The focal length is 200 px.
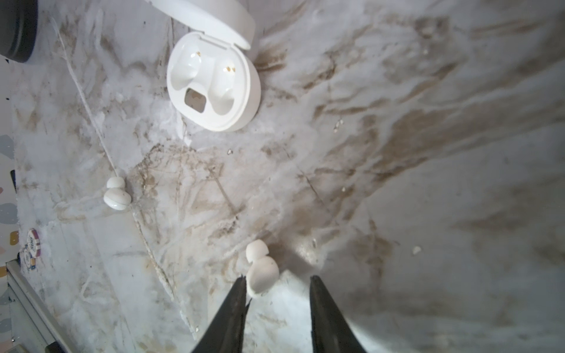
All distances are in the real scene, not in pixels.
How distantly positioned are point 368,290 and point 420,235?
3.3 cm

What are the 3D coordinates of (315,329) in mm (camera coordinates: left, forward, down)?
(-16, 85, 62)

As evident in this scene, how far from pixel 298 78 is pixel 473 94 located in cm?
6.8

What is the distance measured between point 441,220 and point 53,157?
369 millimetres

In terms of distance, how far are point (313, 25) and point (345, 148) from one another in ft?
0.18

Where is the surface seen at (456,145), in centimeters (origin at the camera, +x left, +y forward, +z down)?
(-6.6, 7.3, -1.0)

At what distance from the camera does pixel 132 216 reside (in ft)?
0.56

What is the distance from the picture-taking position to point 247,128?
0.11 meters

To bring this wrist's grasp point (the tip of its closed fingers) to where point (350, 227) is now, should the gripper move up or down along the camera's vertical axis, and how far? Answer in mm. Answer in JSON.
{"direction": "up", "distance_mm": 28}

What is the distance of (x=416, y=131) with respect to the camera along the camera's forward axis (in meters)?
0.08

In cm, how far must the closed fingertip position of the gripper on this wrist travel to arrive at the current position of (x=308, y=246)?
2.4

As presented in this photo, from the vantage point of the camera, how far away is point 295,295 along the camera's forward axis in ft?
0.35

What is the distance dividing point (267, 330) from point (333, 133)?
113mm

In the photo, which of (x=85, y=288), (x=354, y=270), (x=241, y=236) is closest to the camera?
(x=354, y=270)

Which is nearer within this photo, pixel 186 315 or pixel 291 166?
pixel 291 166

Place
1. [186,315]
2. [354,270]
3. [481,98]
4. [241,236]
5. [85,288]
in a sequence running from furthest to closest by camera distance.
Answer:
[85,288], [186,315], [241,236], [354,270], [481,98]

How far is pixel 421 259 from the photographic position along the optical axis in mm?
81

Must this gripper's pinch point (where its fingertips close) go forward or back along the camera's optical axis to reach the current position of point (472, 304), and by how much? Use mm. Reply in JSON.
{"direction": "back", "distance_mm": 20}

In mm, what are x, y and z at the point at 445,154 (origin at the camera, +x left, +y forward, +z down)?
(-63, 75, -7)

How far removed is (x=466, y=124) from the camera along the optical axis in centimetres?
7.1

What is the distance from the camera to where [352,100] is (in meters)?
0.09

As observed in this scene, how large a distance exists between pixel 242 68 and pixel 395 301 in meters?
0.12

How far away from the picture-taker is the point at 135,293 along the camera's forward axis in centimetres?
17.9

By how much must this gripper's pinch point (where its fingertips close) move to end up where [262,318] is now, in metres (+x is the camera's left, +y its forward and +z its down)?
(0.010, 0.024, 0.030)

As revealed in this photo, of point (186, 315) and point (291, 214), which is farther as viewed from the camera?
point (186, 315)

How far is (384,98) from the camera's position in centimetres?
8.2

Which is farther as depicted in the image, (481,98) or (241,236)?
(241,236)
